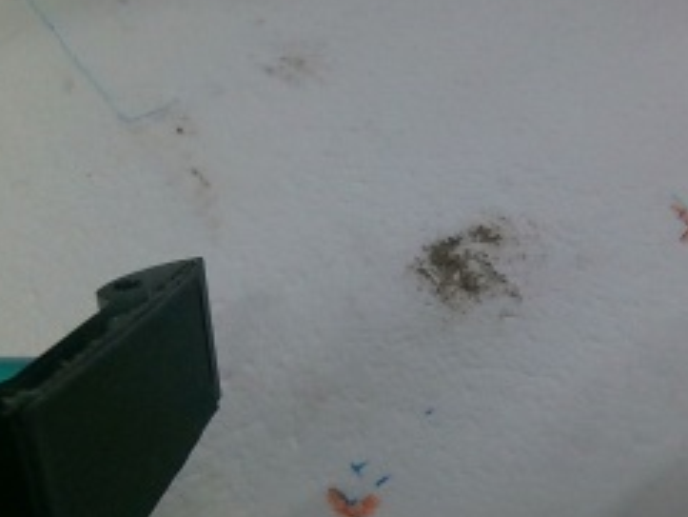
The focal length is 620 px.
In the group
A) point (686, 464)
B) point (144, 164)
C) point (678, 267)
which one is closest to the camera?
point (686, 464)

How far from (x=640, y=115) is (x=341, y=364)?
10.5 cm

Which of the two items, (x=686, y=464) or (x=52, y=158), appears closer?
(x=686, y=464)

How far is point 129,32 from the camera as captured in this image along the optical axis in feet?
0.582

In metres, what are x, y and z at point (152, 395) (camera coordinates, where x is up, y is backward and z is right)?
(-0.017, -0.081, -0.023)

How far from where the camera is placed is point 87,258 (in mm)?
142

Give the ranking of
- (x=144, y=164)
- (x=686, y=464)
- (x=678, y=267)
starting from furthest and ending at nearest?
1. (x=144, y=164)
2. (x=678, y=267)
3. (x=686, y=464)

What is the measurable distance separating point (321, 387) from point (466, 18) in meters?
0.118

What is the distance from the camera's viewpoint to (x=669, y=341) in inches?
4.90

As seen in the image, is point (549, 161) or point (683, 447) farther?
point (549, 161)

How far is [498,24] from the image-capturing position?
0.177 meters

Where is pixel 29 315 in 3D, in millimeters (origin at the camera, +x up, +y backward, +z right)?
(-11, -136, -62)

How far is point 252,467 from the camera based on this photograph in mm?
117

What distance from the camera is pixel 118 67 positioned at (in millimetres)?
171

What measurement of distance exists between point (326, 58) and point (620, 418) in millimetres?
118

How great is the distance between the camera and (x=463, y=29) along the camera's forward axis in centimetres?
17.6

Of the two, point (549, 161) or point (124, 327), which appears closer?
point (124, 327)

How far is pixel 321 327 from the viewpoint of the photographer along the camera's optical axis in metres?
0.131

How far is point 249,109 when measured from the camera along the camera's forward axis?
162mm

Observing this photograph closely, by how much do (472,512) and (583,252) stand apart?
0.063 meters

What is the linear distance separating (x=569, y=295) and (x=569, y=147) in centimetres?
4.4

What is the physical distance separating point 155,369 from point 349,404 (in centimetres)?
5.0

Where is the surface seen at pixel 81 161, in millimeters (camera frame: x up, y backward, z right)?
(23, -155, -60)
